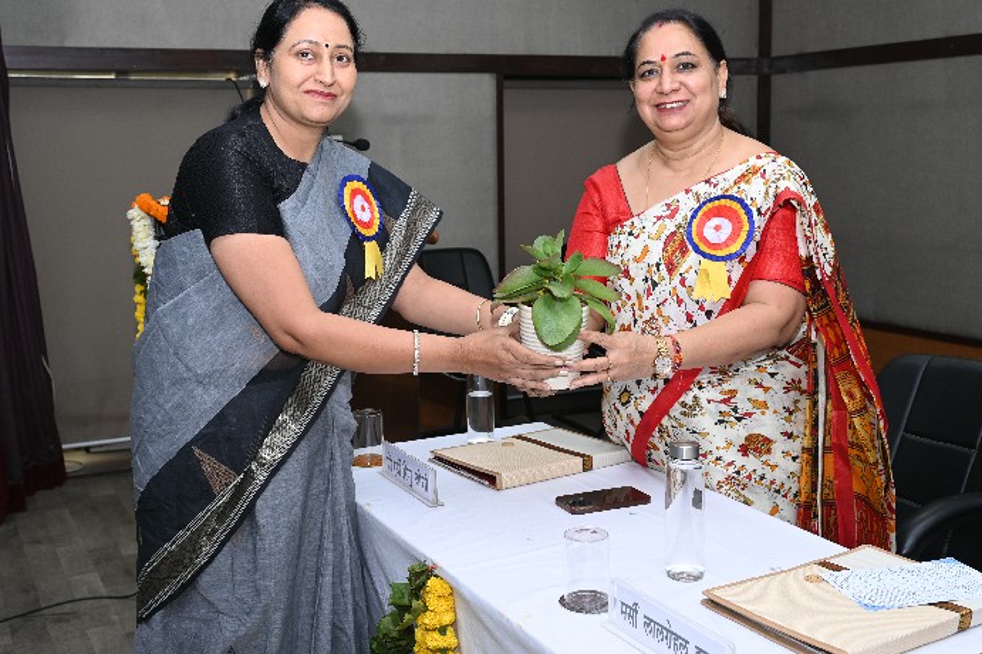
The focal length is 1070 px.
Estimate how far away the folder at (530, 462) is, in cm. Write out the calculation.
Edge pixels: (432, 452), (628, 459)
Physical size ≈ 37.4 cm
Apparent size = √((628 − 432)² + (459 − 452)²) = 196 px
Depth = focal length × physical size / apparent size = 1070 × 37.4 / 196 = 204.2 cm
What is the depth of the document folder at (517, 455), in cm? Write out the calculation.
Edge pixels: (432, 451), (628, 460)
Physical size ≈ 37.4 cm
Apparent size = √((628 − 432)² + (460 − 451)²) = 196 px
Depth = focal length × physical size / apparent size = 1070 × 37.4 / 196 = 204.2 cm
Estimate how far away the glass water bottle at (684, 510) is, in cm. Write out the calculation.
Edge pixels: (685, 439), (685, 583)
Physical size ≈ 20.1 cm
Apparent size = 583 − 439 = 144 px
Depth = focal length × physical size / apparent size = 1070 × 20.1 / 144 = 149.4 cm
